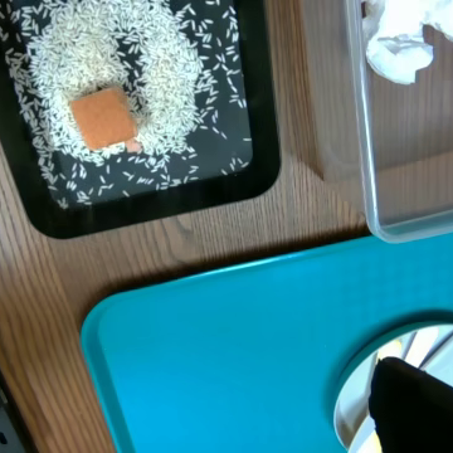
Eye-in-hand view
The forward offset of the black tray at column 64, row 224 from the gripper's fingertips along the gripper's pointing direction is twenty-two centimetres.
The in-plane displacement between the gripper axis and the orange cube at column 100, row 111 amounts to five centimetres left and two centimetres up.
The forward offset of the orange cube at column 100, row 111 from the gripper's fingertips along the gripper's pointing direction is twenty-two centimetres.
